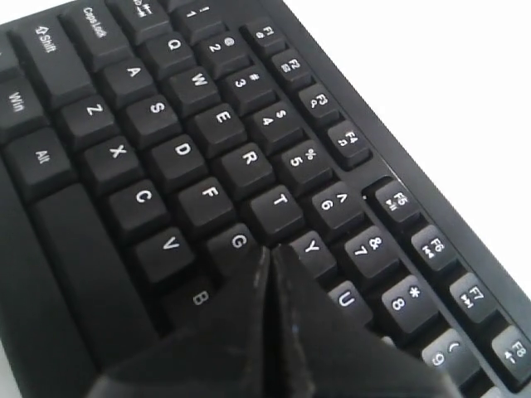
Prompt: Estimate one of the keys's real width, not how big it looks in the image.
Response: 1.7 cm

